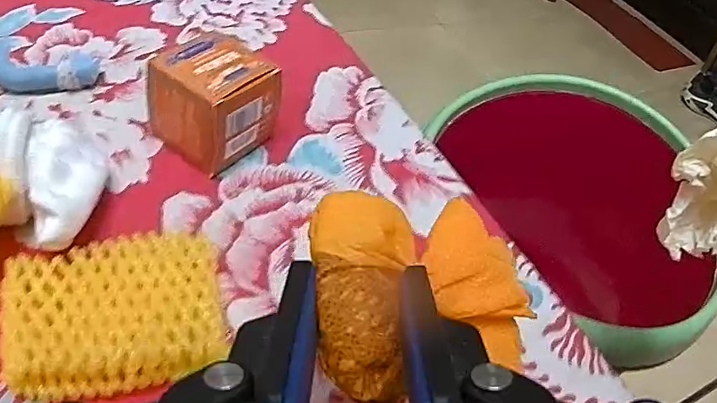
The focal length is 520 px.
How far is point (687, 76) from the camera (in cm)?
188.1
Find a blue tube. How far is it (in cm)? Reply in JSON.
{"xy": [43, 74], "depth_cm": 24.2}
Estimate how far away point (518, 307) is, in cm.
13.3
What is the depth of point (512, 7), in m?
1.912
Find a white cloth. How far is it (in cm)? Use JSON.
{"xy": [51, 171], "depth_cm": 17.5}
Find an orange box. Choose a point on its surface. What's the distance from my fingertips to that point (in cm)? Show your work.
Where the fingertips would meet: at (363, 280), depth ≈ 13.1 cm
Orange box: at (215, 103), depth ≈ 20.7 cm
Forward = object depth - fingertip depth = 20.7 - 13.1 = 7.6 cm
Right of the fingertips ≈ -6.1 cm
Down from the fingertips ≈ -5.2 cm
Distance = √(forward² + right² + down²) = √(7.6² + (-6.1)² + (-5.2)²) = 11.0 cm
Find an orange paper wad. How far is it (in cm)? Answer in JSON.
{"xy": [371, 288], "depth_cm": 11.8}
